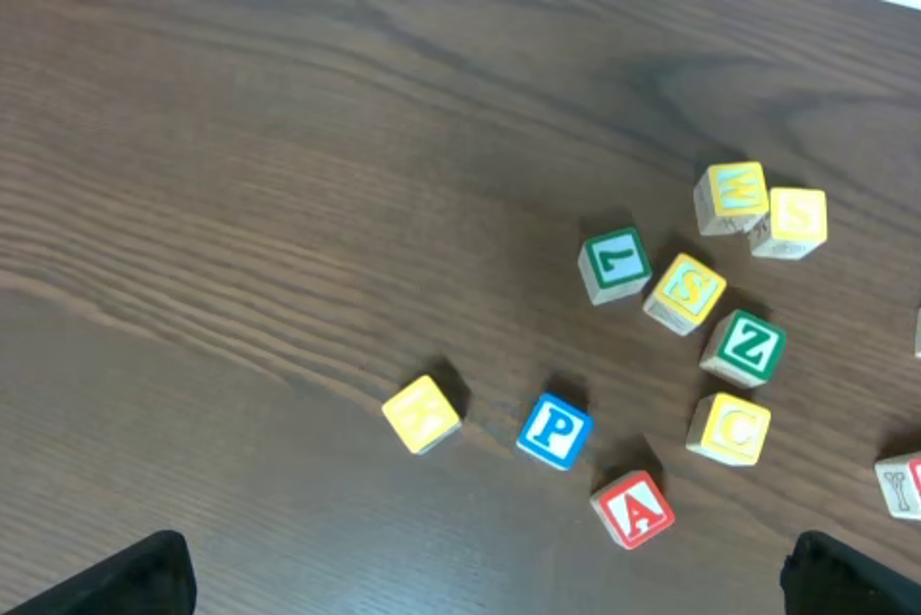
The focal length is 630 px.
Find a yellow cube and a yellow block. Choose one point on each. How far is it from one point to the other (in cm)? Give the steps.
Yellow cube: at (421, 413), depth ≈ 32.7 cm
Yellow block: at (736, 180), depth ≈ 34.7 cm
Offset across the image ≈ 21.5 cm
Depth offset = 34.7 - 32.7 = 2.0 cm
Straight-line distance = √(offset across the image² + depth offset²) = √(21.5² + 2.0²) = 21.6 cm
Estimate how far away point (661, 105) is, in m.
0.392
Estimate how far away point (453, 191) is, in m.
0.384
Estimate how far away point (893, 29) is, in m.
0.398
